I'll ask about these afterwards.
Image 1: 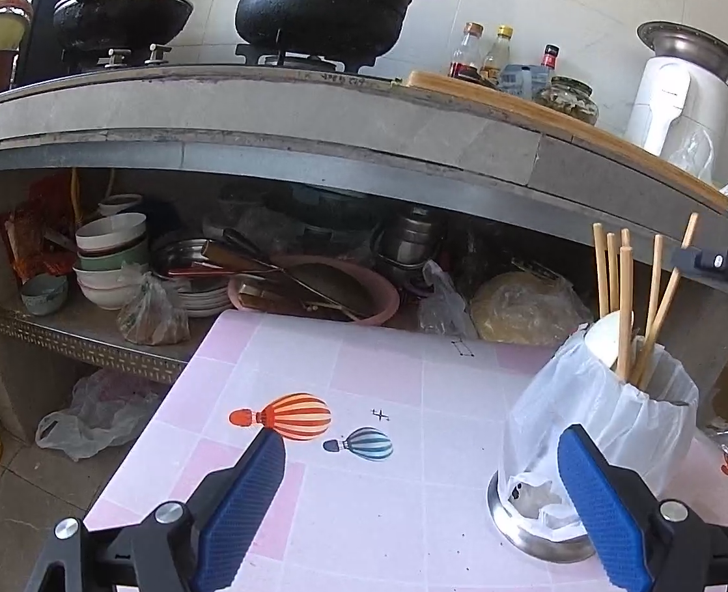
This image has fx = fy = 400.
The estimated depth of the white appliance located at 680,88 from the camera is 0.511m.
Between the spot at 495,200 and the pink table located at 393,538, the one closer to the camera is the pink table located at 393,538.
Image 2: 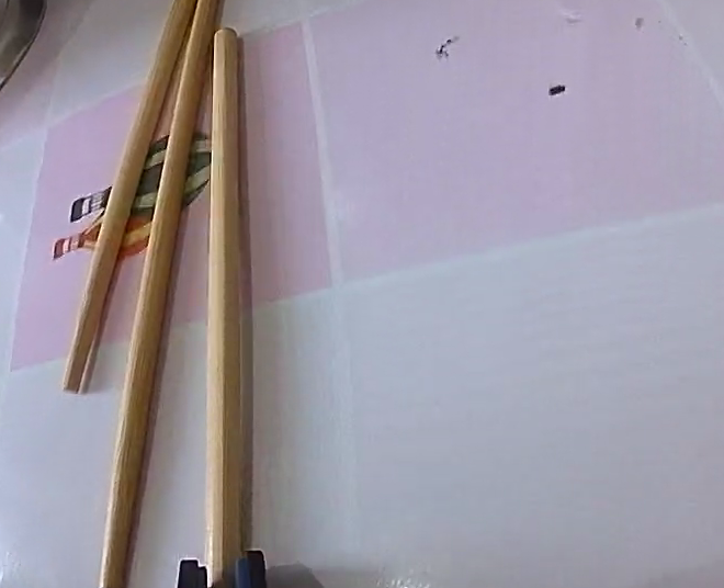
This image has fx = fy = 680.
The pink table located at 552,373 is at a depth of 0.126m.
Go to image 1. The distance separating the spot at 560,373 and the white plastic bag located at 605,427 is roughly 0.049m.
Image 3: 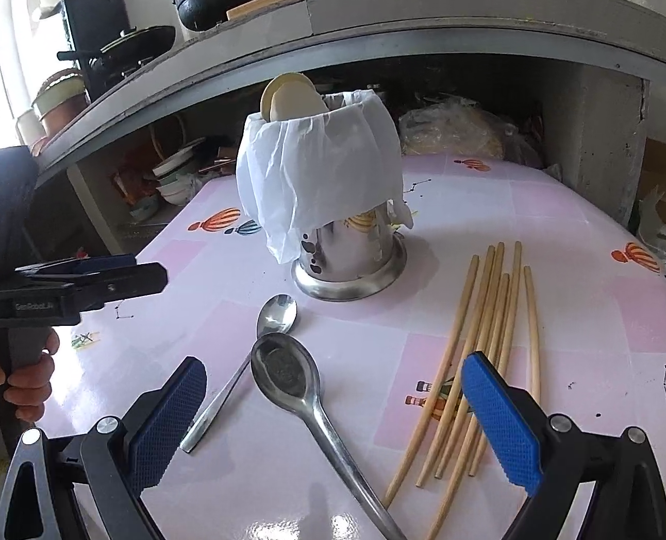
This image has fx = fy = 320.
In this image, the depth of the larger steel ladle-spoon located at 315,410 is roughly 0.208m.
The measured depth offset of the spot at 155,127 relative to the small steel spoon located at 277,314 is 0.744m.
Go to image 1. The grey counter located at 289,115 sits 0.347m from the camera.
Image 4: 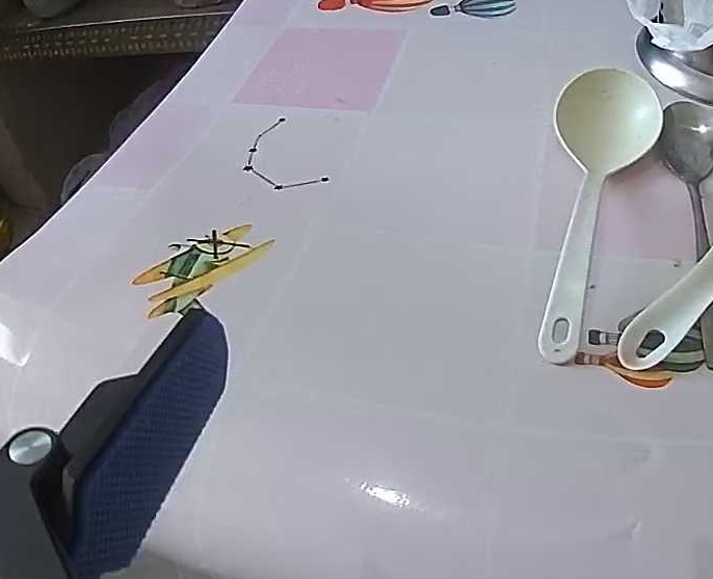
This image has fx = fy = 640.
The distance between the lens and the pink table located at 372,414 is 0.241m.
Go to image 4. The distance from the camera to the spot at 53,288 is 0.300m.
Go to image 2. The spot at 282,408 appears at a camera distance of 0.139m.
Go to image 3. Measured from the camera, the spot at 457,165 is 0.460m away.
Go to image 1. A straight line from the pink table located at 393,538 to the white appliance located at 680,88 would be 0.865m long.
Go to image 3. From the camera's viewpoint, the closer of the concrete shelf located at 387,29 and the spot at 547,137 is the concrete shelf located at 387,29.
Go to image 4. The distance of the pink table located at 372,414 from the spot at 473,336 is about 0.054m.
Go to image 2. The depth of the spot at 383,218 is 0.154m.
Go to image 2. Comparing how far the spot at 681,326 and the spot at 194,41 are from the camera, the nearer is the spot at 681,326.
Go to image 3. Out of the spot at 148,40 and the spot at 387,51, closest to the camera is the spot at 387,51.
